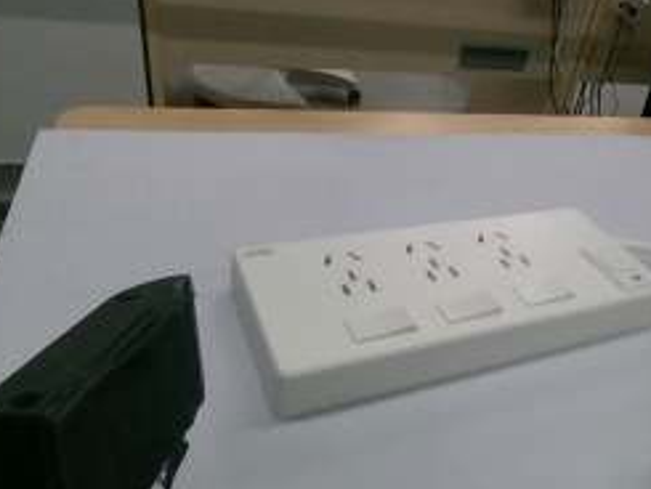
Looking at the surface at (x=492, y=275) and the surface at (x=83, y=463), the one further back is the surface at (x=492, y=275).
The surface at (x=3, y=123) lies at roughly 142.6cm from the camera.
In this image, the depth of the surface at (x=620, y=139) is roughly 51.8cm.
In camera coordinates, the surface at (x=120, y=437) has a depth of 7.2cm.
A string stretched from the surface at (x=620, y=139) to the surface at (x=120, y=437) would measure 55.3cm.
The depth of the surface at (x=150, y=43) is 138.1cm.
